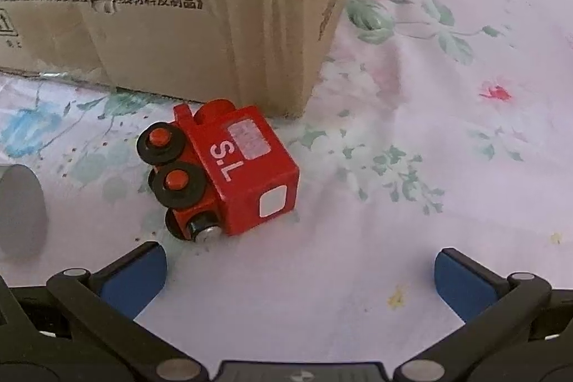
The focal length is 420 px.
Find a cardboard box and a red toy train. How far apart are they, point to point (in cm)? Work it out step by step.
Cardboard box: pixel (205, 29), depth ≈ 14.6 cm
Red toy train: pixel (224, 175), depth ≈ 14.0 cm
Difference in the image plane ≈ 5.4 cm
Depth difference = 14.6 - 14.0 = 0.6 cm
Straight-line distance = √(difference in the image plane² + depth difference²) = √(5.4² + 0.6²) = 5.4 cm
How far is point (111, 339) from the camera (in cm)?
6.2
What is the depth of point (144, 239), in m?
0.15
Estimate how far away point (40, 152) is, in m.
0.18
